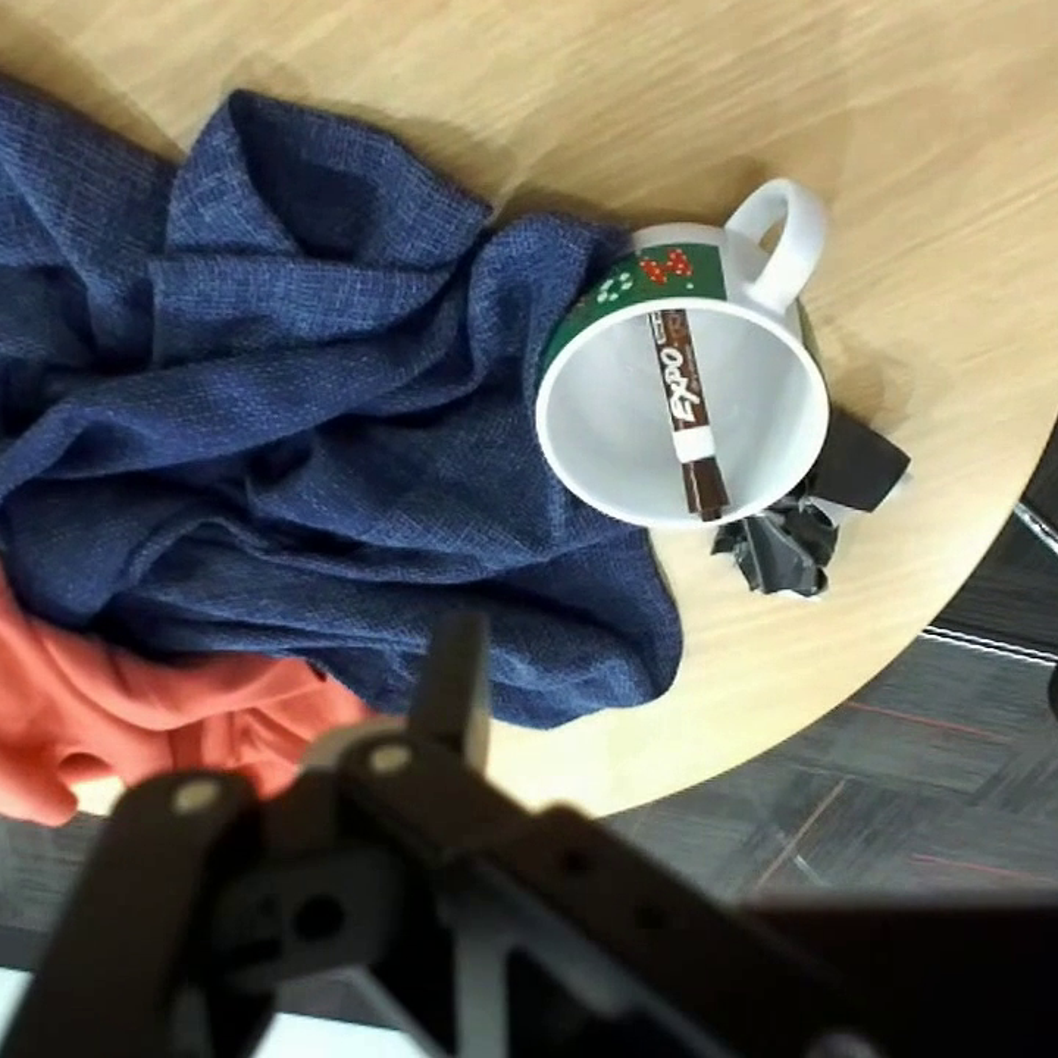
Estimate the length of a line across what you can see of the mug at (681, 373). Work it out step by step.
True size: about 12.9 cm
Edges: (678, 224), (685, 527)
Apparent size = sqrt((685 - 678)^2 + (527 - 224)^2) = 303 px
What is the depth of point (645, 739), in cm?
75.4
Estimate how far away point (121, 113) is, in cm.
45.5
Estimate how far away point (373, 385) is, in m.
0.479
